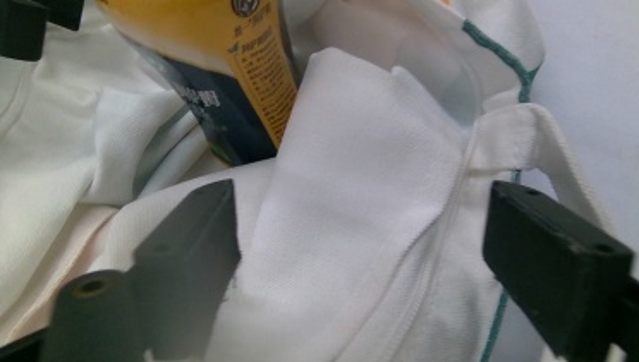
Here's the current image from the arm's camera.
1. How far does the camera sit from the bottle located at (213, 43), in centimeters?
11.7 centimeters.
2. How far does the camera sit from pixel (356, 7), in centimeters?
18.3 centimeters.
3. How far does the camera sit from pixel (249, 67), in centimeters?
13.3 centimeters.
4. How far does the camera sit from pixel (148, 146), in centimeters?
19.4 centimeters.
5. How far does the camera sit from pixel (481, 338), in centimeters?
11.1 centimeters.
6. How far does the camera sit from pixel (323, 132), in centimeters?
14.3 centimeters.
